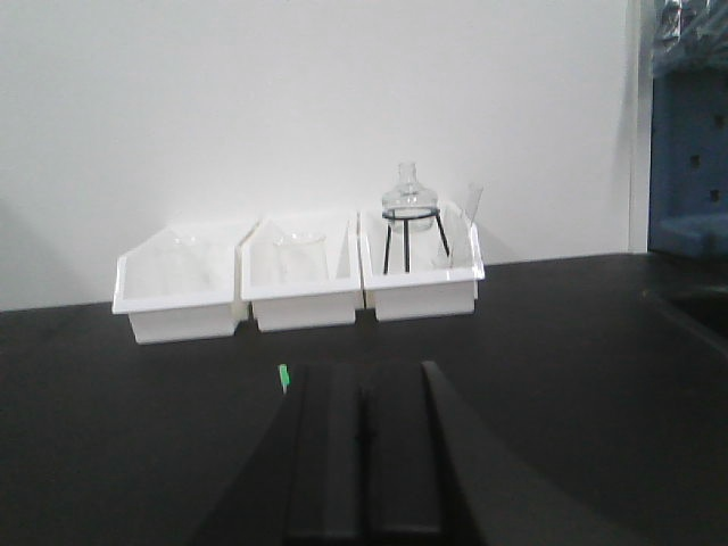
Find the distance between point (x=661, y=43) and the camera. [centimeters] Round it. Looks like 84 cm.
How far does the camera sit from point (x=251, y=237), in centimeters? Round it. The depth is 80 cm.
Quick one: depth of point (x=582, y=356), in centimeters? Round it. 60 cm or so.
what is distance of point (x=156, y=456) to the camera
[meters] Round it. 0.49 m.
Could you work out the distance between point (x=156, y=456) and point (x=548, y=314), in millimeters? 483 mm or so.
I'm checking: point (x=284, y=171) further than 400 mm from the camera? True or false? true
